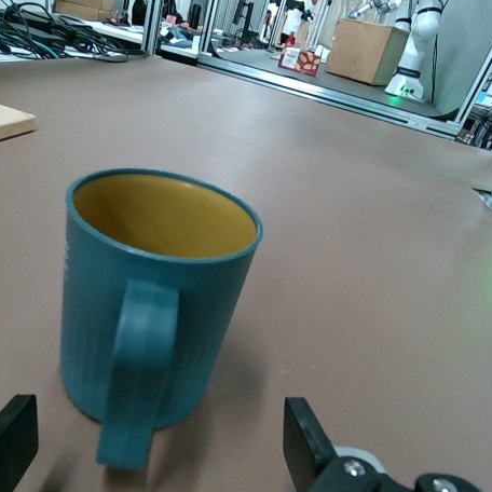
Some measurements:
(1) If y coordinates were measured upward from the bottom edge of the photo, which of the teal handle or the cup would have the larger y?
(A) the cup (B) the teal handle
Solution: A
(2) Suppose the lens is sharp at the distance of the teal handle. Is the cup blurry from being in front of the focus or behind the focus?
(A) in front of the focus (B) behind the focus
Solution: B
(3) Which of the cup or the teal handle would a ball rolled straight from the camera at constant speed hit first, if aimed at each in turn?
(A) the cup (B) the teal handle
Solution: B
